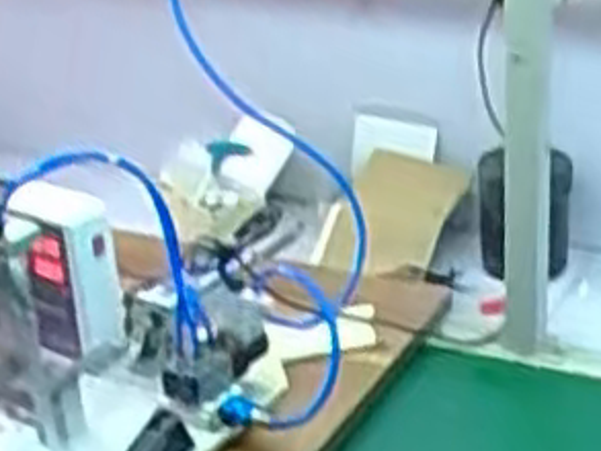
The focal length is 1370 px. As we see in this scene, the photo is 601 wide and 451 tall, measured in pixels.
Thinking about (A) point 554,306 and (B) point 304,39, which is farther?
(B) point 304,39

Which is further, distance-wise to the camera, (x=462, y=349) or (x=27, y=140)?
(x=27, y=140)

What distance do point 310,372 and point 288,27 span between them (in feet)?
1.813

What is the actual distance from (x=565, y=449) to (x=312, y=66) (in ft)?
2.220

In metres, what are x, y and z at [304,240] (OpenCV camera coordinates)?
(0.006, 0.020, 1.758)

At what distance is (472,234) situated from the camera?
5.631 ft

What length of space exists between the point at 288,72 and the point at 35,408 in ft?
2.382

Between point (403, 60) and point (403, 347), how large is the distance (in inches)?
15.36

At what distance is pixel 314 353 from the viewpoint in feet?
4.862

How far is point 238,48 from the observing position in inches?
76.29

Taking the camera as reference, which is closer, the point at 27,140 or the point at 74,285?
the point at 74,285

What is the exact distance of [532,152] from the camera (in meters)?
1.544

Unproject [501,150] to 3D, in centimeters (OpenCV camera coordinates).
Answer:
(23.6, -8.9, 160.3)

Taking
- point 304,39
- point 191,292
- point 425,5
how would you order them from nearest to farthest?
1. point 191,292
2. point 425,5
3. point 304,39

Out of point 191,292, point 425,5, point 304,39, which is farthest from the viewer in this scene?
point 304,39

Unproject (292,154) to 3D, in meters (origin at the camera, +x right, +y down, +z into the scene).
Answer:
(-0.010, -0.090, 1.766)

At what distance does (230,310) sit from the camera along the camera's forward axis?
1.429 meters

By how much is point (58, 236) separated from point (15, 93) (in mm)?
568

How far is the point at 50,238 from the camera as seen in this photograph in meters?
1.429

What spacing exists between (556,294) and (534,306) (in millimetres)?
32

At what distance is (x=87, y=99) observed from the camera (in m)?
1.902

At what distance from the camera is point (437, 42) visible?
65.33 inches

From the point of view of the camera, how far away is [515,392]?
1.484 meters
